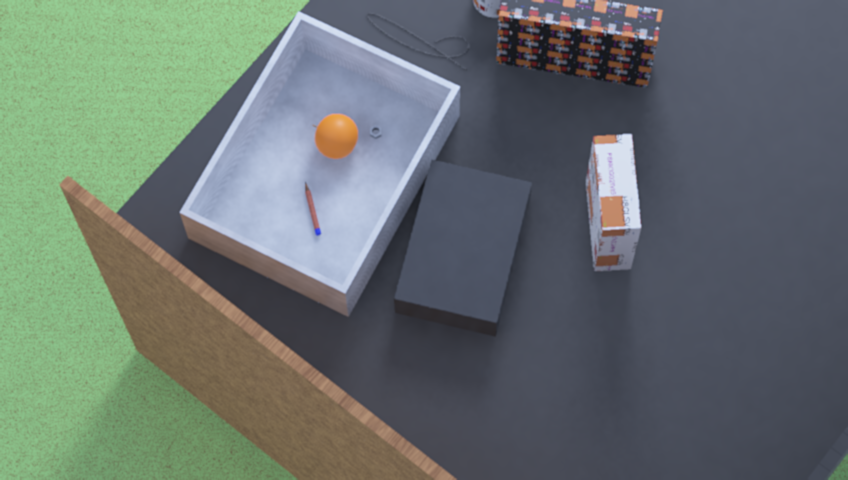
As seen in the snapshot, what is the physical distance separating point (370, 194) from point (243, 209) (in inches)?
8.36

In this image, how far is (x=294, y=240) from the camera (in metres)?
3.457

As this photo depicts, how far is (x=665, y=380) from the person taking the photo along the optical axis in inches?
132.77

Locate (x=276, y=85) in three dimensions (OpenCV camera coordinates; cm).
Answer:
(-24.7, -25.9, 350.9)

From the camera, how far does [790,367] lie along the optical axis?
3.378 meters

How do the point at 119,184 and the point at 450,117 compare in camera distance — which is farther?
the point at 119,184

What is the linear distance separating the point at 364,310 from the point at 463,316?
17.7cm

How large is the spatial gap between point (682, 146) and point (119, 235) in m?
0.958

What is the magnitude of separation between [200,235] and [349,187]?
0.265 meters

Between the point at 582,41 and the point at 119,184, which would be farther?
the point at 119,184

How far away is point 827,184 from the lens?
3.486 metres

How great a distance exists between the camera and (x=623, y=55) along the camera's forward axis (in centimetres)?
344.7

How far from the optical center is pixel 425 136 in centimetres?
339.2

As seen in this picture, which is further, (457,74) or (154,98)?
(154,98)

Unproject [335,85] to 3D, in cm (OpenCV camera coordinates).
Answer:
(-15.0, -26.2, 355.3)

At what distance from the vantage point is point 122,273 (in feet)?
11.424

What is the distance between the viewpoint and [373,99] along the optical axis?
11.625ft
